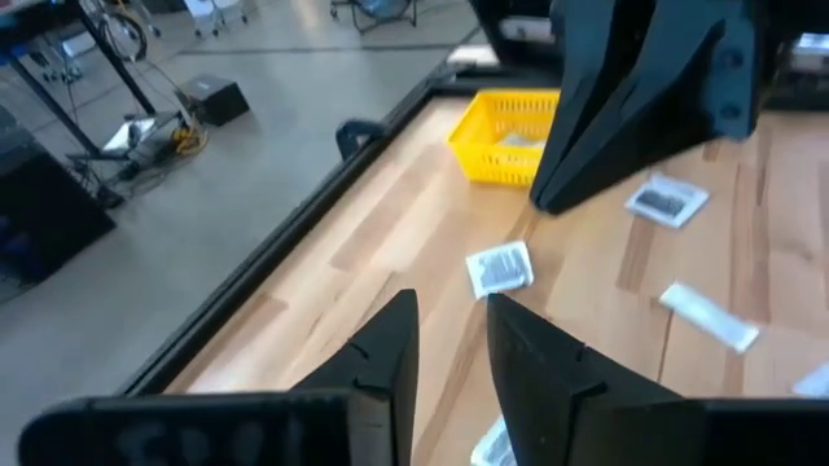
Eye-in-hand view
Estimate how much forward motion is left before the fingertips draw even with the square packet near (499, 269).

Looks like 24.4 centimetres.

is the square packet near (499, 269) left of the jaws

no

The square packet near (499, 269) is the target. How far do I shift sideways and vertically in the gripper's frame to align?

Move 6.1 centimetres to the right and 10.0 centimetres down.

